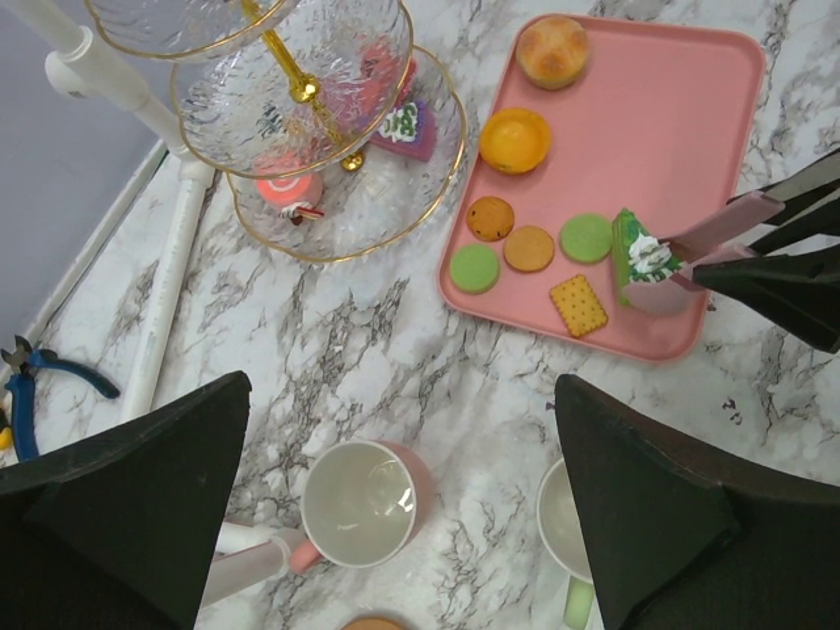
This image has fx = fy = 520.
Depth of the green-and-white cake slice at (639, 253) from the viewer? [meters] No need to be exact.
I'd say 0.37 m.
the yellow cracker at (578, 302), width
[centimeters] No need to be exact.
Just about 3 cm.
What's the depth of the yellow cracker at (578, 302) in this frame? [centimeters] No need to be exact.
Approximately 43 cm.
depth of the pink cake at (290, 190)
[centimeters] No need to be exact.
It's roughly 48 cm from the lens.
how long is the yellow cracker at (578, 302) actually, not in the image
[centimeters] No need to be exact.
I'd put the yellow cracker at (578, 302) at 5 cm.
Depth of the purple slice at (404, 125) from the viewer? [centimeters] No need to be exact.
That's 47 cm.
